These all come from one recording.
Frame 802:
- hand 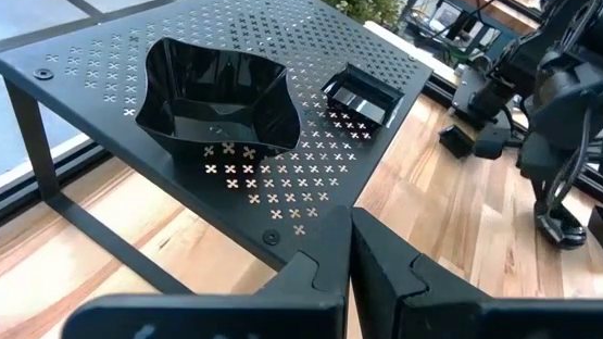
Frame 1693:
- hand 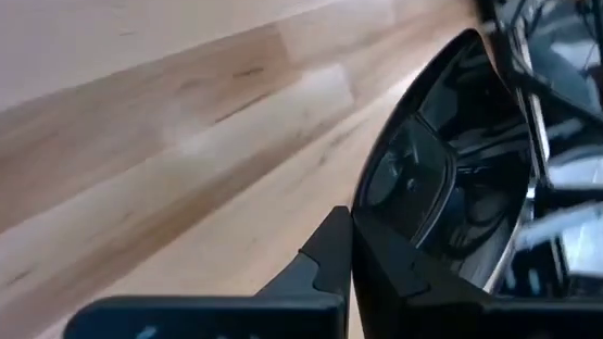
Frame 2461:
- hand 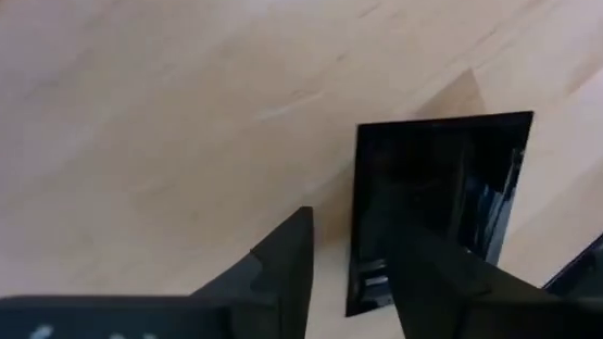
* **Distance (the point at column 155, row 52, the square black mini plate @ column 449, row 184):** 3.9 in
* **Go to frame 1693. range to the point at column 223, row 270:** 8.2 in
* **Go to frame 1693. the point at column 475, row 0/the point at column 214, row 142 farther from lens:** the point at column 475, row 0
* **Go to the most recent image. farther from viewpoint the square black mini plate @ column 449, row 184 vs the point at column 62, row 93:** the square black mini plate @ column 449, row 184
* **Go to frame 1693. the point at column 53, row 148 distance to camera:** 6.2 in
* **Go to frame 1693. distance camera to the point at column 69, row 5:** 6.4 in
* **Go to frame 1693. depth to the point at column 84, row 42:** 6.5 in
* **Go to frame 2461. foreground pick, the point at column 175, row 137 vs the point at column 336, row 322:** the point at column 175, row 137
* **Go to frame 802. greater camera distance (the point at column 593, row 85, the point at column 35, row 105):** the point at column 593, row 85
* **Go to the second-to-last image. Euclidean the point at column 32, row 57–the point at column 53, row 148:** 1.5 in
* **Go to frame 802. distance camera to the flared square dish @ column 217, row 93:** 9.7 in
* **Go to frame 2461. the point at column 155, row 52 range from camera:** 3.2 in
